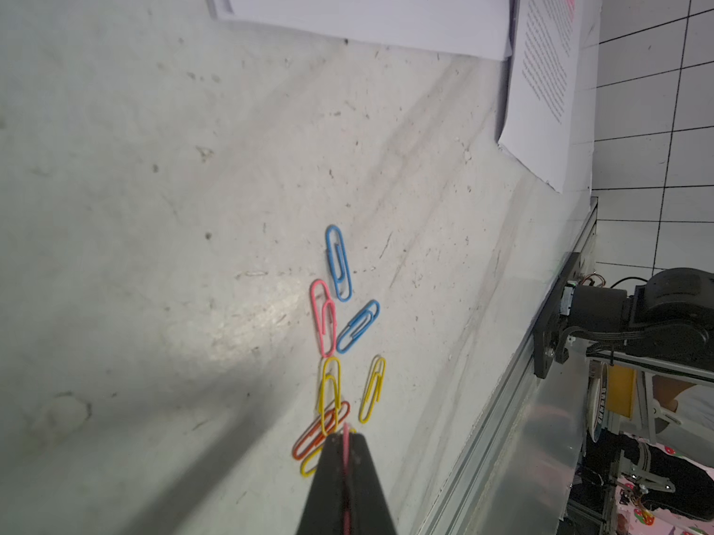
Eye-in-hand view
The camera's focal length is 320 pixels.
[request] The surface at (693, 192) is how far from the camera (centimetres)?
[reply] Approximately 52.2 centimetres
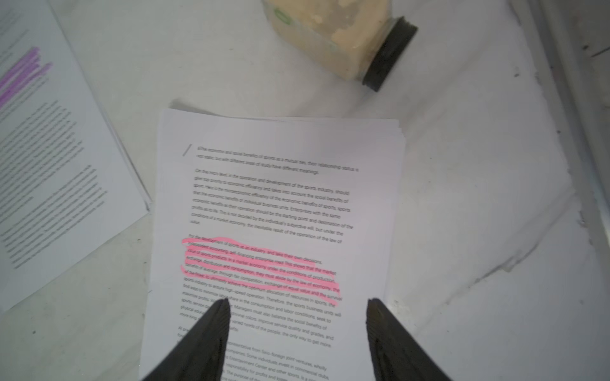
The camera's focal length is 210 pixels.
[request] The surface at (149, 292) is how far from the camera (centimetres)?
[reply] Approximately 20.9 centimetres
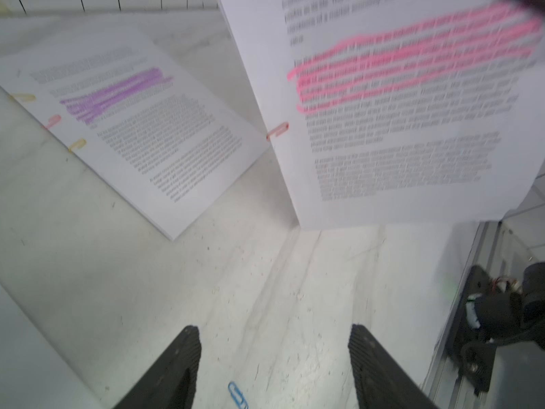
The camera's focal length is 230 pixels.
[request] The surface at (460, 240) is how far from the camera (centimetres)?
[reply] Approximately 47.1 centimetres
